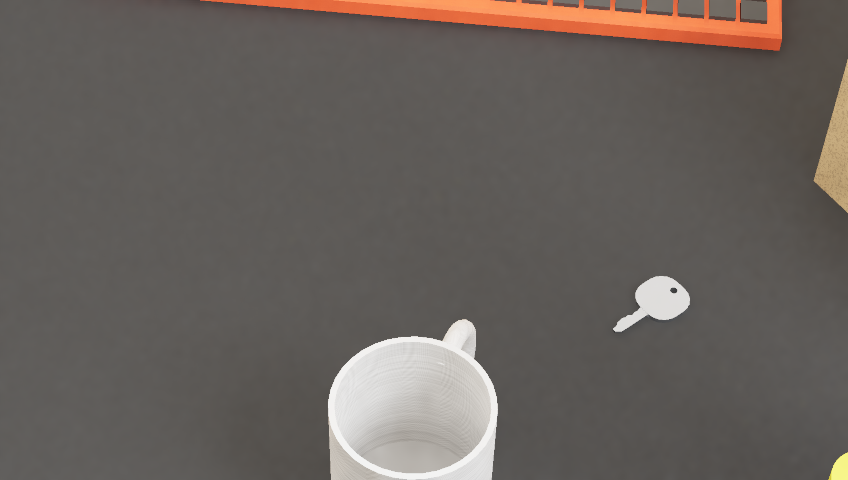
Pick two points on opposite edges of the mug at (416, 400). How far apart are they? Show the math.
True size ~ 7.8 cm
Edge pixels: (328, 400), (496, 400)
Apparent size = 496 - 328 = 168 px
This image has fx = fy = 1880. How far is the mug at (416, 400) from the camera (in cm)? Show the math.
Depth = focal length * true size / apparent size = 1880 * 7.8 / 168 = 87.3 cm
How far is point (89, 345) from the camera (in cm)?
100.4
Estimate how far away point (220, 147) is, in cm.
109.1
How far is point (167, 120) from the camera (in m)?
1.103
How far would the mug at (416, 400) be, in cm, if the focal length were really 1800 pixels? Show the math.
Depth = focal length * true size / apparent size = 1800 * 7.8 / 168 = 83.6 cm
